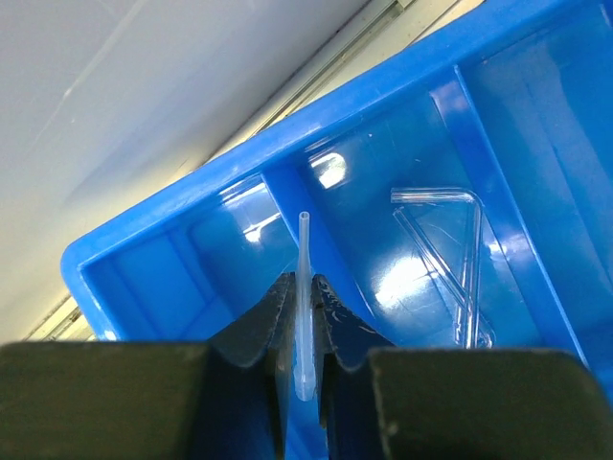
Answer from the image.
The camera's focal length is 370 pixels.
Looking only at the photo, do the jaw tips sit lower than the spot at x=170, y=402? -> no
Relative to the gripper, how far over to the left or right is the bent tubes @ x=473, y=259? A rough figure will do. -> right: 0.09 m
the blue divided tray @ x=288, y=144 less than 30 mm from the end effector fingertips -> no
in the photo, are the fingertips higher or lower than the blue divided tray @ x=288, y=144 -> lower
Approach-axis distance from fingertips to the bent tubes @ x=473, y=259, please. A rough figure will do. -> 0.04 m
